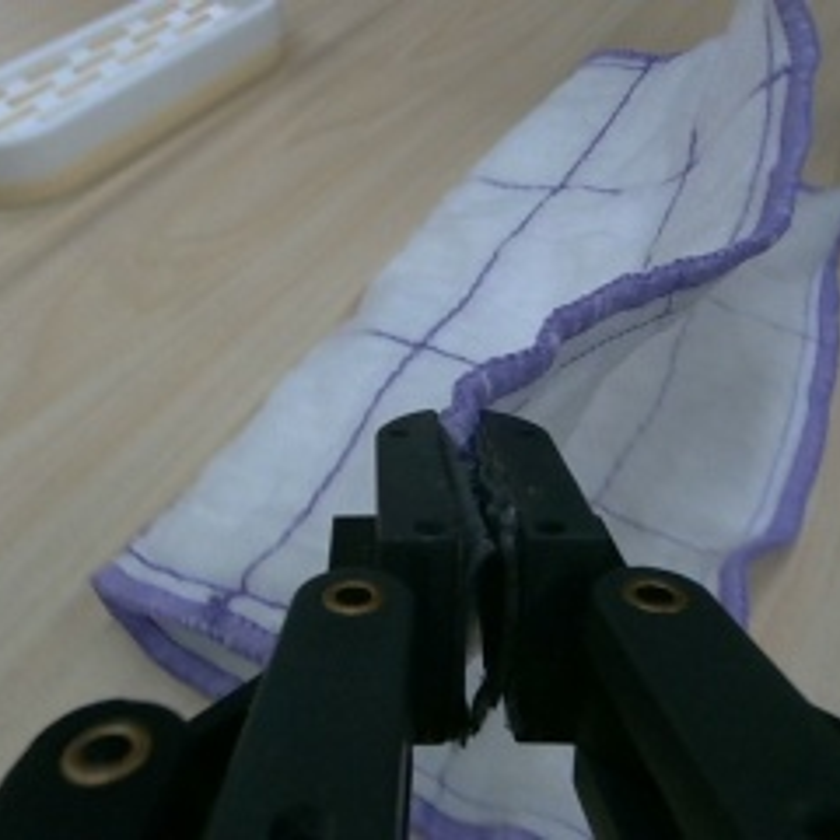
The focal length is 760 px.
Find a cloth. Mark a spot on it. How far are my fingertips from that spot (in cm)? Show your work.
Where the fingertips would meet: pixel (460, 470), depth ≈ 11.4 cm
Cloth: pixel (691, 372), depth ≈ 22.8 cm
Ahead = object depth - fingertip depth = 22.8 - 11.4 = 11.4 cm
Right of the fingertips ≈ 7.9 cm
Down from the fingertips ≈ -2.2 cm
Distance = √(ahead² + right² + down²) = √(11.4² + 7.9² + (-2.2)²) = 14.0 cm
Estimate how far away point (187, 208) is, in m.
0.268
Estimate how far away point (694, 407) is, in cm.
22.0
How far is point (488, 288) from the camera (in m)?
0.245
